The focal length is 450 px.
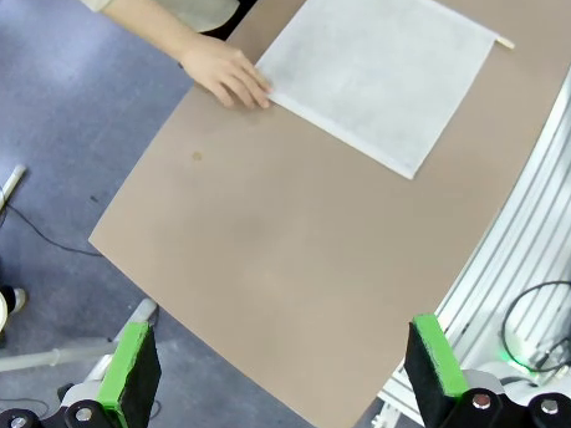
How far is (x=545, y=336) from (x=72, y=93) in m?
2.164

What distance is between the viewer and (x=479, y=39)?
2.459 ft

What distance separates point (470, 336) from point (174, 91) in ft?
5.168

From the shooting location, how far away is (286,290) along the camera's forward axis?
74.1 cm

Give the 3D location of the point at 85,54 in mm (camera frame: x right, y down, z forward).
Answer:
(-1017, -808, 2047)

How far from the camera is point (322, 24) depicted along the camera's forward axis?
0.817 metres

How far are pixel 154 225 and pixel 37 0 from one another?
2301mm

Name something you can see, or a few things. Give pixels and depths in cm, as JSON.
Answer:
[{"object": "towel", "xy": [377, 65], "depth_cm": 77.9}]

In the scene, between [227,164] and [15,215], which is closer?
[227,164]

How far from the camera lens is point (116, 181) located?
1.868m

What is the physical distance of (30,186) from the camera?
6.480 feet

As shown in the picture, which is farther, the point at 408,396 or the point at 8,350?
the point at 8,350

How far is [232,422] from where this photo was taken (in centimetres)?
159.5

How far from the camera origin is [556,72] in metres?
0.708

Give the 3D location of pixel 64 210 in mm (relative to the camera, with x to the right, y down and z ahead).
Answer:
(-1013, -11, 1905)

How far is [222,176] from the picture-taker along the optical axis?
31.50 inches

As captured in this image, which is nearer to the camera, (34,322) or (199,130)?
(199,130)

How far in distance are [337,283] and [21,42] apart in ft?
8.003
